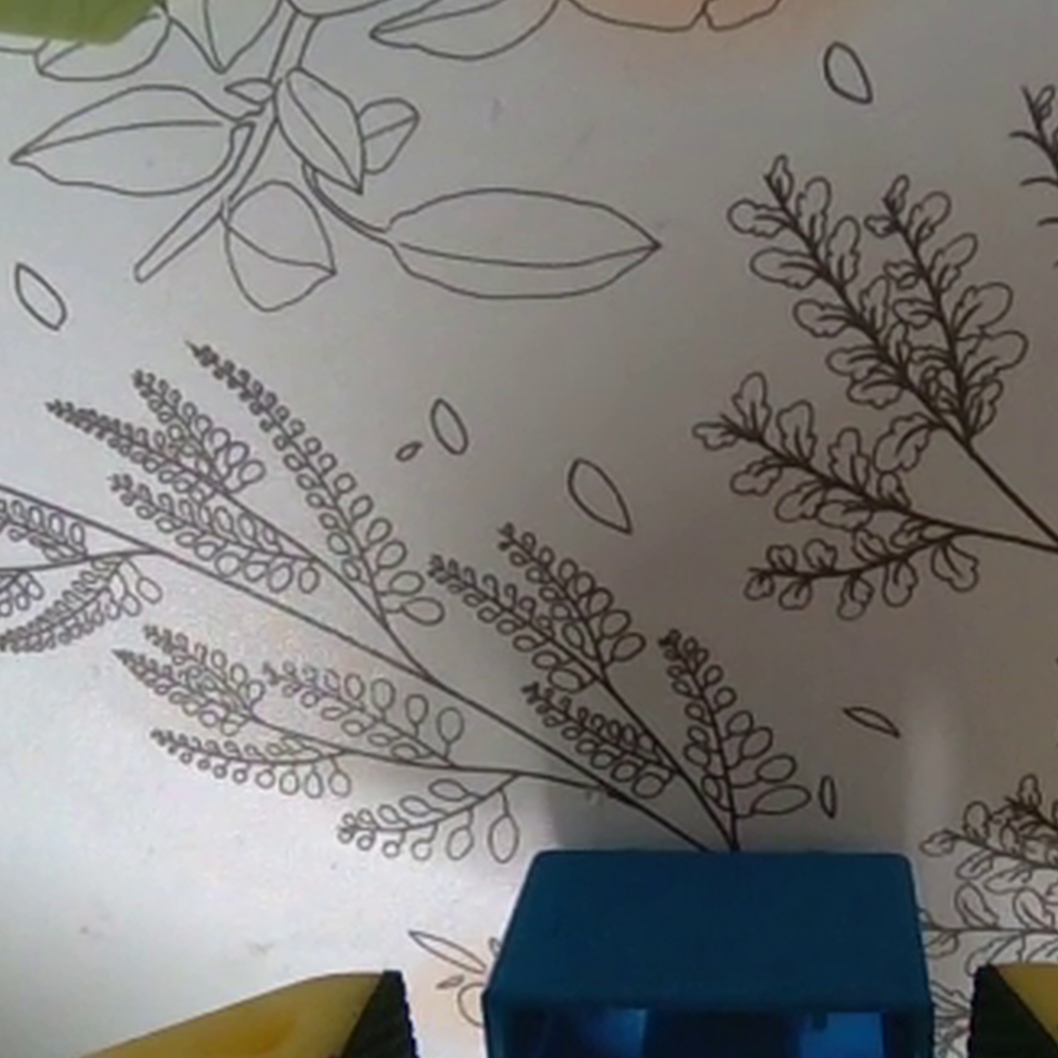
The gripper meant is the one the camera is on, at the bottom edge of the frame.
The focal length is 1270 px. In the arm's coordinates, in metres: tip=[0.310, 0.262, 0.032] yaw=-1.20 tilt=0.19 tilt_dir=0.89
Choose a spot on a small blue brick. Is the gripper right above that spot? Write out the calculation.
Small blue brick: at (709, 1017)
Where the gripper would land: (695, 1012)
Gap right in the image ≈ 0.001 m
Gap up in the image ≈ -0.001 m
Image right, in the arm's axes = (cos(yaw), sin(yaw)) = (cos(-1.20), sin(-1.20)) = (0.362, -0.932)
Image up, in the arm's axes = (-sin(yaw), cos(yaw)) = (0.932, 0.362)
Move = gap right * image right + gap up * image up = 0.001 * (0.362, -0.932) + (-0.001) * (0.932, 0.362) = (-0.001, -0.001) m
Goal = tip + move = (0.310, 0.262) + (-0.001, -0.001) = (0.309, 0.261) m
Distance to move = sqrt((-0.001)^2 + (-0.001)^2) = 0.001 m
Lined up (within 0.02 m)? 0.001 < 0.02, so yes
